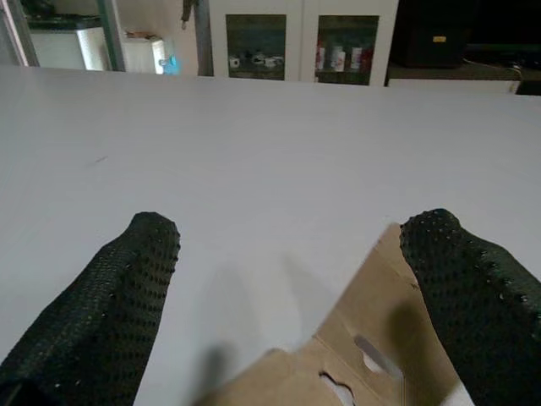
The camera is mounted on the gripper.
Seen from the camera, point (327, 323) lies at a depth of 153 millimetres.
Taking depth into account, point (266, 347) and point (327, 323) are 30 millimetres apart.
The distance of point (229, 321) from point (351, 44) is about 1148 millimetres.
The depth of point (266, 347) is 157 millimetres.
Between point (229, 321) and point (351, 44), the one that comes first in depth is point (229, 321).
A string stretched from point (172, 258) to point (200, 345) would measure 86 millimetres.
In camera coordinates, point (172, 258) has a depth of 97 millimetres.
In this image, the depth of point (200, 345) is roughly 163 millimetres.
